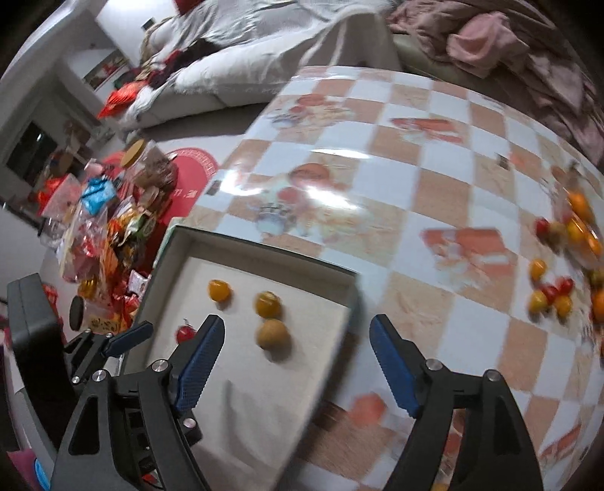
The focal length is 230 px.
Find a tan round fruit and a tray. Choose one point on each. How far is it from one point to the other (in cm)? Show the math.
Tan round fruit: pixel (271, 334), depth ≈ 17.5 cm
Tray: pixel (255, 409), depth ≈ 17.4 cm
Difference across the image ≈ 7.8 cm
Depth difference = 17.5 - 17.4 = 0.1 cm
Distance = √(difference across the image² + depth difference²) = √(7.8² + 0.1²) = 7.8 cm
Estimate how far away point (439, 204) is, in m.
0.198
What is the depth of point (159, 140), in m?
1.594
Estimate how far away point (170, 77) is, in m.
1.050
